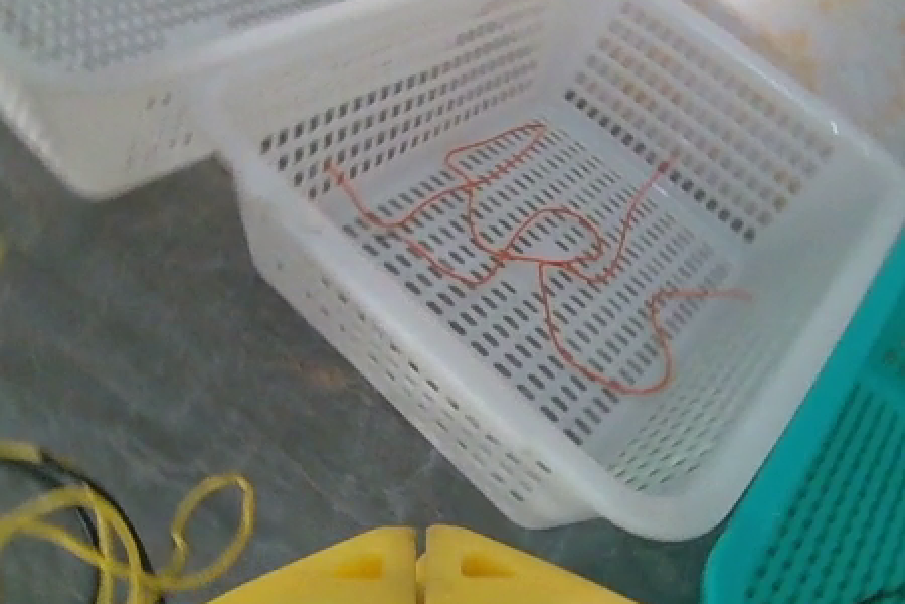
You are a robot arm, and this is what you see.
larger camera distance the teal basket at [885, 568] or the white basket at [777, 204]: the white basket
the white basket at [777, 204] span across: 260 mm
